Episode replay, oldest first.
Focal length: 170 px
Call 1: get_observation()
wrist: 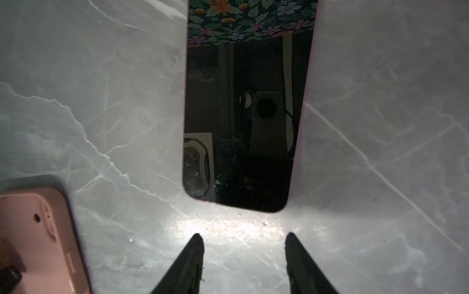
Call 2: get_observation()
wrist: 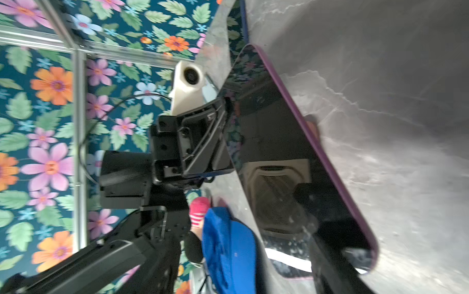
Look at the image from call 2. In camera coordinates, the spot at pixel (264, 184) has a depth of 126 millimeters.
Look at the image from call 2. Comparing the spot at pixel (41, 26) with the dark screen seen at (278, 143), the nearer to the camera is the dark screen seen at (278, 143).
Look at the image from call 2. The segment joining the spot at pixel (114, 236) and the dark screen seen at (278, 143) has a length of 273 millimeters.
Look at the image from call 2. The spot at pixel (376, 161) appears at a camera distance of 155 millimeters.
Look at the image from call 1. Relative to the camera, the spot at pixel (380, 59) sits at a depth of 93 millimeters.
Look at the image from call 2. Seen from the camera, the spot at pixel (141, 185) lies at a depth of 233 millimeters.
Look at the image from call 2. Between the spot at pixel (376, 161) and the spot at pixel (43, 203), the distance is 857 millimeters.
